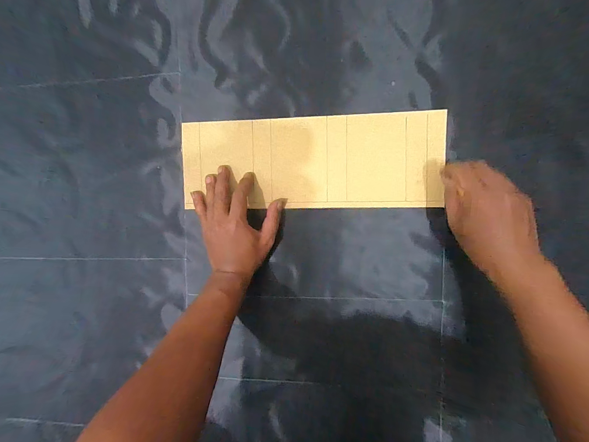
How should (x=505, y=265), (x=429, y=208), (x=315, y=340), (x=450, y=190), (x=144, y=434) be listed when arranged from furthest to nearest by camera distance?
(x=315, y=340), (x=429, y=208), (x=450, y=190), (x=505, y=265), (x=144, y=434)

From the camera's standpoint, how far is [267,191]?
0.401m

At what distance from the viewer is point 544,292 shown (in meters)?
0.261

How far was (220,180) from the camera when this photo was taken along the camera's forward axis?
39.2cm

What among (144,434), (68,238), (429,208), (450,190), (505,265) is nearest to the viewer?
(144,434)

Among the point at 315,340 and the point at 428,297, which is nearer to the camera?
the point at 428,297

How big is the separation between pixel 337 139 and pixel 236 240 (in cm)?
19.6

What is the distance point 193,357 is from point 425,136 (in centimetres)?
39.0

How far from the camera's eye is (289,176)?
394 millimetres

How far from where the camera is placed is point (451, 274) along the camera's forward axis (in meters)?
0.374

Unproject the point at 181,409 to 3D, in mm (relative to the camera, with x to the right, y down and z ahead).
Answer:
(-103, 172, 248)

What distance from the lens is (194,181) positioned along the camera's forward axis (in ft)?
1.347

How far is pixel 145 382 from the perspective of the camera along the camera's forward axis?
0.244 meters

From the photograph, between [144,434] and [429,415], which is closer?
[144,434]

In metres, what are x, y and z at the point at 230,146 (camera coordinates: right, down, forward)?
(-0.095, -0.111, 0.403)

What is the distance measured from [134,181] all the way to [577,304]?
962 millimetres

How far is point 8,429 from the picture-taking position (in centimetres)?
57.5

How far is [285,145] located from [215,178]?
0.112 metres

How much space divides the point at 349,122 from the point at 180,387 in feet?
1.207

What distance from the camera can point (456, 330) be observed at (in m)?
0.375

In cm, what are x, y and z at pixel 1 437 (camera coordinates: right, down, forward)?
(-61.6, 45.6, 57.1)

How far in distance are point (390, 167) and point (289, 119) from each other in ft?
0.517

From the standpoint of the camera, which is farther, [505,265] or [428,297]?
[428,297]
